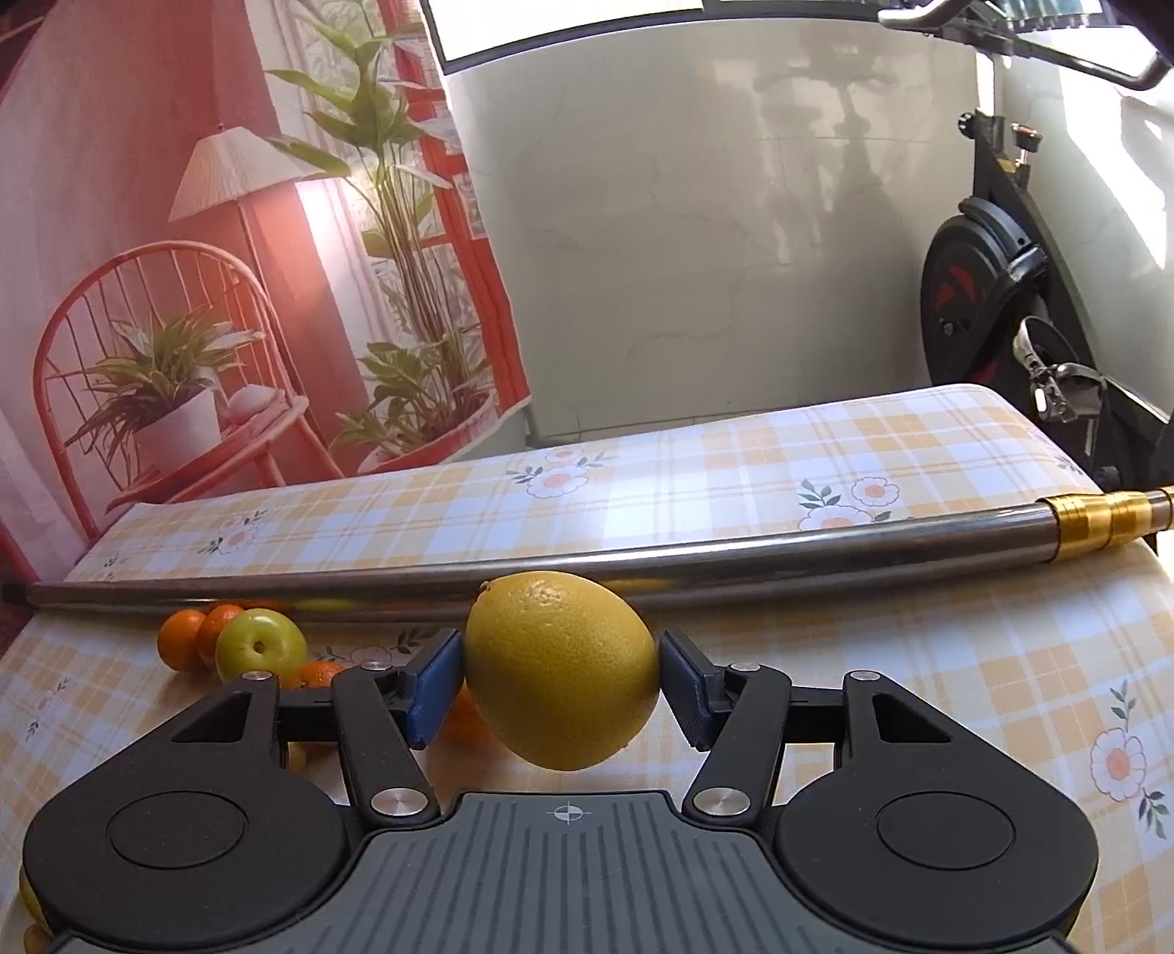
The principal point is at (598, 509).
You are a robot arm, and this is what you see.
**Question:** With the camera at the origin and axes x right, y down, z forward, what are the coordinates of the lemon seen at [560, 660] in millimeters?
**Answer:** (-1, 33, 121)

**Question:** quick one: x, y, z of the green apple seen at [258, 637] from the camera in millimeters? axes x right, y down, z forward.
**Answer:** (-141, 57, 222)

